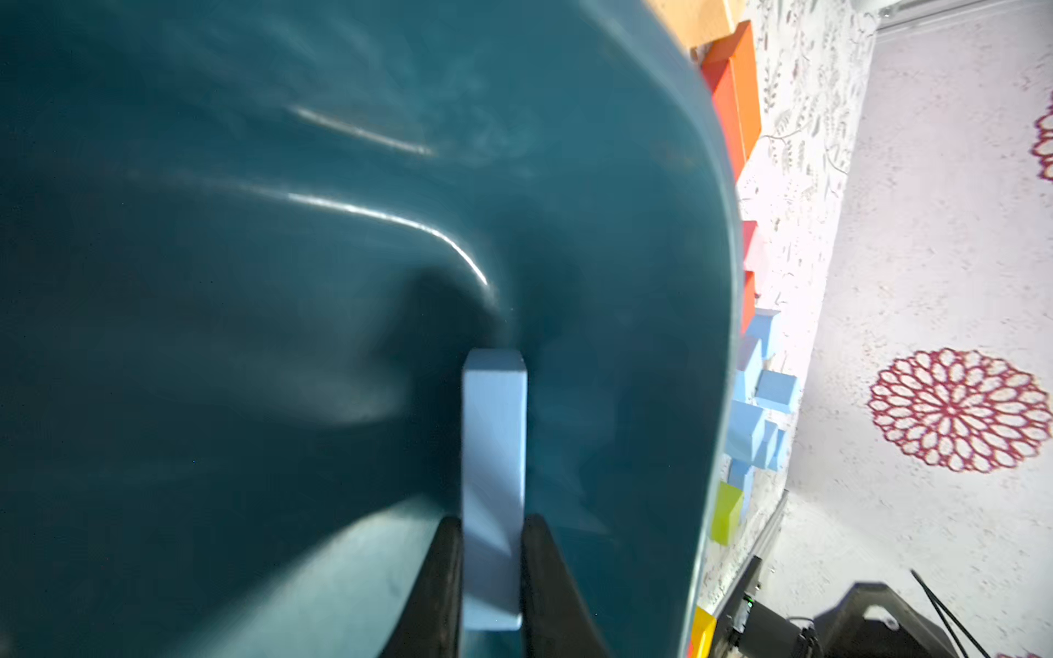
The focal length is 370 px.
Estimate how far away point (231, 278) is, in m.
0.066
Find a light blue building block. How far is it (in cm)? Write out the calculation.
Pixel: (747, 387)
Edge pixels: (745, 402), (752, 336)
Size in pixels = sqrt((752 - 745)^2 + (402 - 336)^2) = 66 px
Real size: about 4.7 cm
Distance = focal length * real size / size in pixels = 370 * 4.7 / 66 = 26.3 cm
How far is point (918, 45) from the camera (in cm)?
53.6
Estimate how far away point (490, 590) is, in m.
0.079
